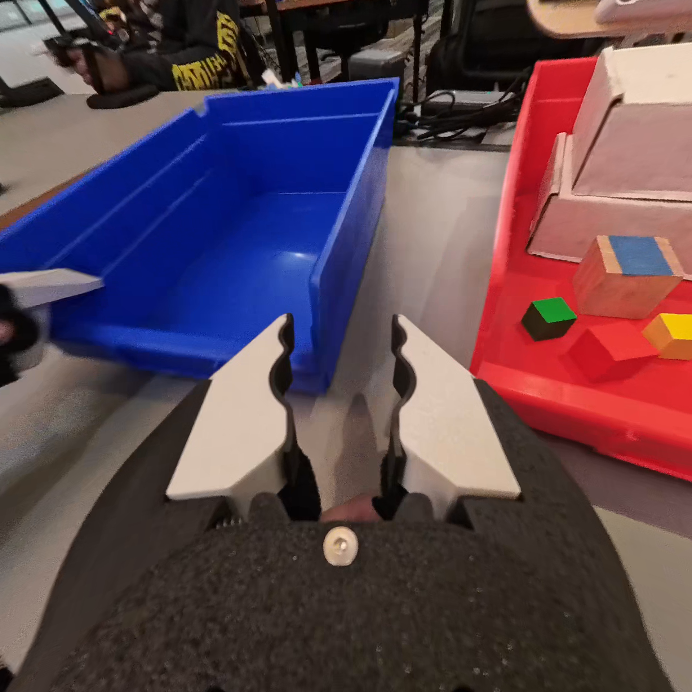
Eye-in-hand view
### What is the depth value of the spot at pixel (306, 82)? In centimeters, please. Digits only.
244.4

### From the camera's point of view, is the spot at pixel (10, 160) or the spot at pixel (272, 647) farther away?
spot at pixel (10, 160)

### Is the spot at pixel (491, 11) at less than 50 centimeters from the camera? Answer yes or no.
No.

